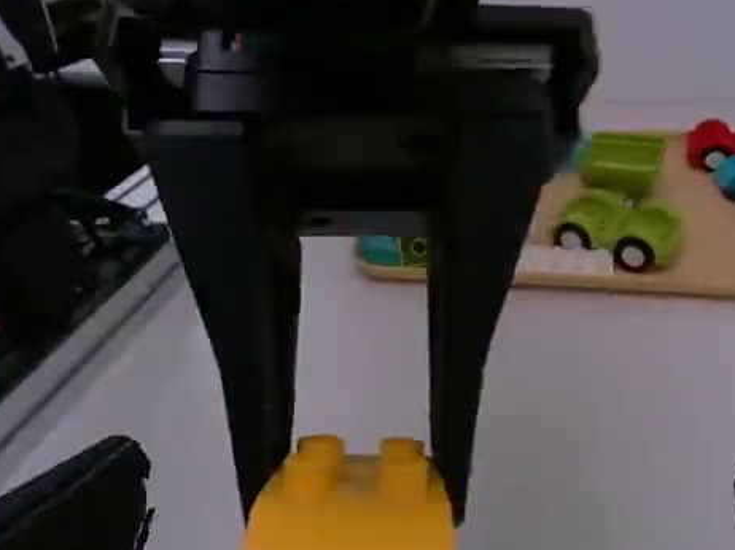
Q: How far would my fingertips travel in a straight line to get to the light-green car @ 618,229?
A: Roughly 39.6 centimetres.
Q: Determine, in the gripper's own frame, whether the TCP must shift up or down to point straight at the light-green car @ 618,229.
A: Down.
